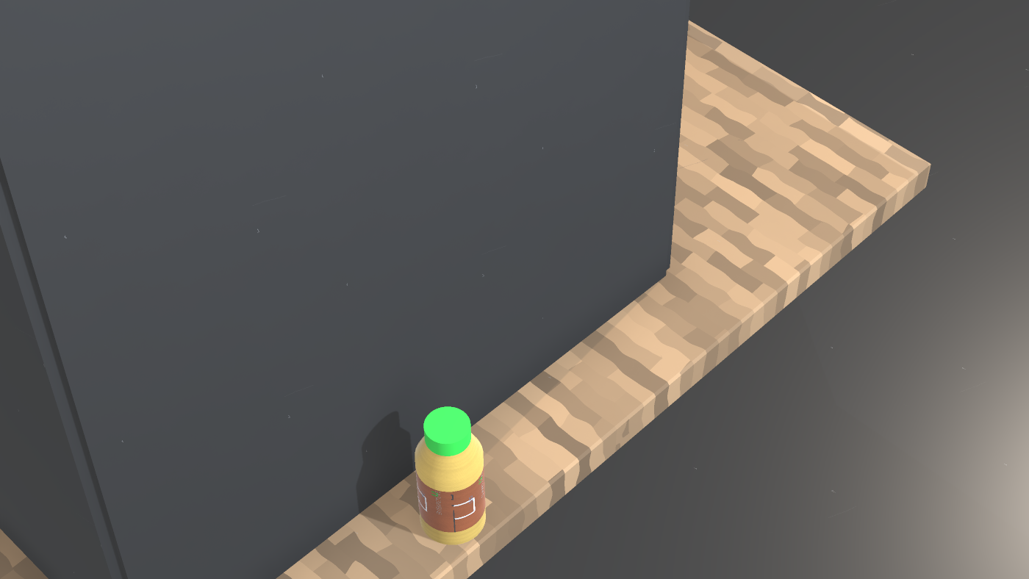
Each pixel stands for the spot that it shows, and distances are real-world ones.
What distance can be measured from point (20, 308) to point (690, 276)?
2.008ft

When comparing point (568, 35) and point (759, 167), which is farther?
point (759, 167)

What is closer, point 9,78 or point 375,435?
point 9,78

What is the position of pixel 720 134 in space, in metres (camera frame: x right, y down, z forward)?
(0.167, -0.126, 1.506)

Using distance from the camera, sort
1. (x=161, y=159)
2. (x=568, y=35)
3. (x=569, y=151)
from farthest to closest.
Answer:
(x=569, y=151), (x=568, y=35), (x=161, y=159)

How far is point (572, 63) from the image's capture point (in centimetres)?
114.8

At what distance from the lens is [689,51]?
5.166ft

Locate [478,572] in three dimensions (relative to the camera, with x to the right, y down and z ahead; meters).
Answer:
(-0.041, 0.323, 2.123)

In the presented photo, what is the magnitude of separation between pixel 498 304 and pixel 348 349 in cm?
14.1

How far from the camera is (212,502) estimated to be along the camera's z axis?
3.687ft

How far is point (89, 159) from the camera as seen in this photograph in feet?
2.905

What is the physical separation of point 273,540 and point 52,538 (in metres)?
0.139

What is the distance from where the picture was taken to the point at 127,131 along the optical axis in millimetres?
894

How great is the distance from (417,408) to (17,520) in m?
0.269

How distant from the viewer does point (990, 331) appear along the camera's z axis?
235.3 centimetres

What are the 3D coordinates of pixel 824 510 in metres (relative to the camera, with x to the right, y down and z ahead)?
(0.363, 0.259, 2.174)

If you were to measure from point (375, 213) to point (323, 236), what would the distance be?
4.1 centimetres

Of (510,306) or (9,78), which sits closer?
(9,78)

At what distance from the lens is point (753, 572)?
6.950 feet

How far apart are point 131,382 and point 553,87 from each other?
0.324 metres

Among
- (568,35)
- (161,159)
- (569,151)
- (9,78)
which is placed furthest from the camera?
(569,151)

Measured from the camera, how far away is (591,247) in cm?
129.5

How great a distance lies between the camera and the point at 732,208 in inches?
57.11
